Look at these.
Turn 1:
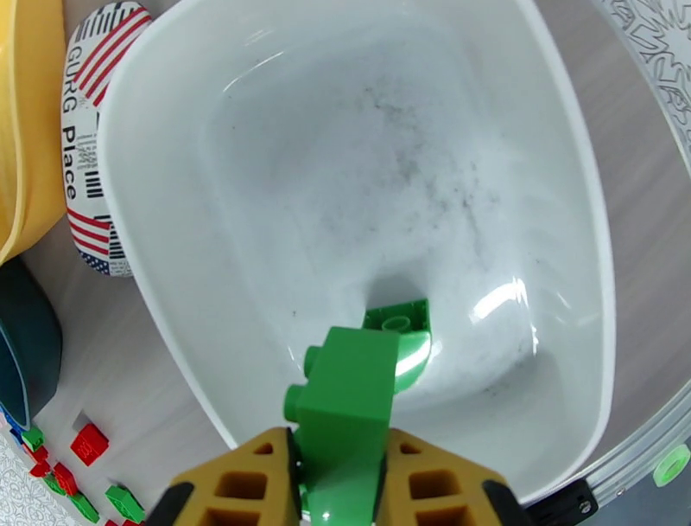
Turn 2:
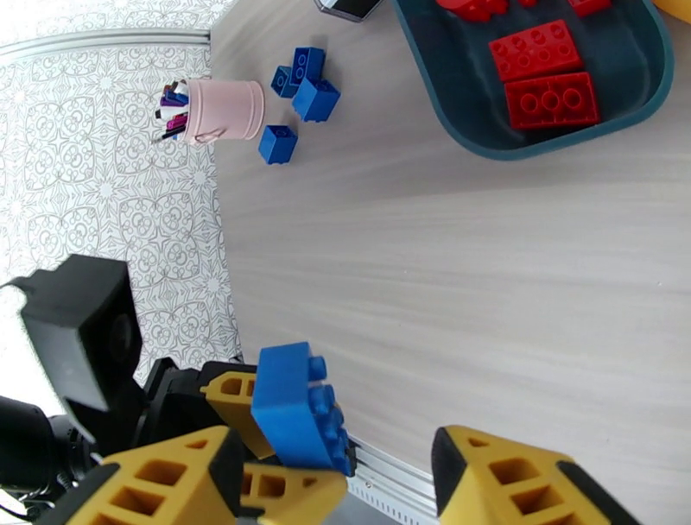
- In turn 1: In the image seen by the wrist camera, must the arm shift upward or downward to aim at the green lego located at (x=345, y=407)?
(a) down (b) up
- (b) up
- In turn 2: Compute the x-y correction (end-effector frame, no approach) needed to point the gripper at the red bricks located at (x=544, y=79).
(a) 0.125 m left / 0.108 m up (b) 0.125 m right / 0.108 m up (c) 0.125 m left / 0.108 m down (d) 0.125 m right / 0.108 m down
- (b) 0.125 m right / 0.108 m up
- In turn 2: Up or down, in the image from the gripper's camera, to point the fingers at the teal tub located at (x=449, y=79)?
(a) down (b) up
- (b) up
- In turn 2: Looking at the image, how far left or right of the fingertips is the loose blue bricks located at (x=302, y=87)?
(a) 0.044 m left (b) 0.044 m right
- (a) 0.044 m left
